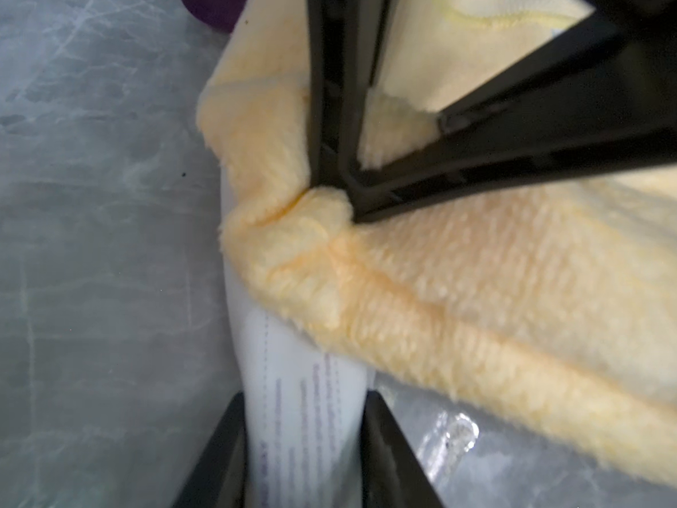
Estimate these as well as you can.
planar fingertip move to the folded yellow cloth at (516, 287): Right: 0.040 metres, up: 0.039 metres.
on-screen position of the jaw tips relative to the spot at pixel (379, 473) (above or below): Above.
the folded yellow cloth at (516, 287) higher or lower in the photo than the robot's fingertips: Higher.
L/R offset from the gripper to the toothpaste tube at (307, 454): Left: 0.001 metres.
